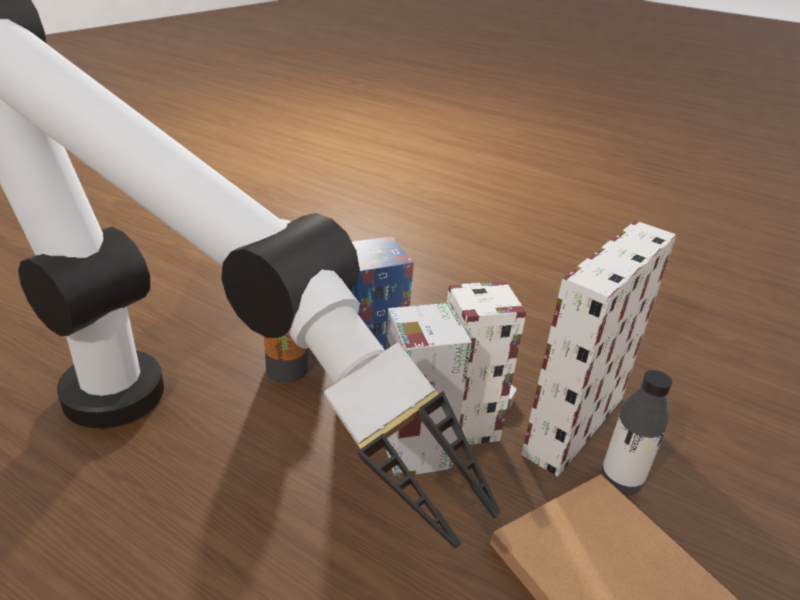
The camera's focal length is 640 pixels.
1. Give the depth of pixel 361,424 relative to the camera. I need it in millimetres. Tell me briefly.
Looks like 578 mm.
2. Depth to the box at 489,354, please. I need it in millimetres. Answer in a sentence.
The depth is 746 mm.
3. i need the depth for pixel 494,431
I need it in millimetres. Tell me briefly.
Roughly 821 mm from the viewpoint.
4. What's the camera depth reading for the bottle at 638,434? I need it in millimetres. Tell me briefly.
Somewhere near 721 mm.
